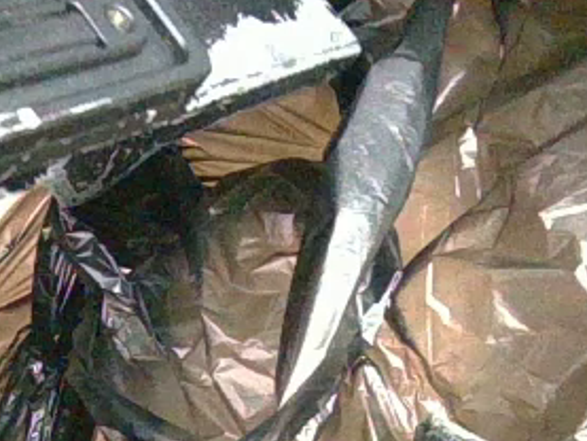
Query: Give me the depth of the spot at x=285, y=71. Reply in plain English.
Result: 138 mm or so.
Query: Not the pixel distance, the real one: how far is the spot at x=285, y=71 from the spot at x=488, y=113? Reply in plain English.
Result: Around 47 mm, point to point.
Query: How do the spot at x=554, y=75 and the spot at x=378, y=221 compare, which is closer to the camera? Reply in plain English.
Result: That would be the spot at x=378, y=221.
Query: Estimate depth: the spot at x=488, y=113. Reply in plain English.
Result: Maybe 165 mm.
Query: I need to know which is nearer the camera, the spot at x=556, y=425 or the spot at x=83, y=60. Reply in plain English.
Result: It looks like the spot at x=83, y=60 is nearer.
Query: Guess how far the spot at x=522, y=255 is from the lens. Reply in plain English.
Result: About 148 mm.
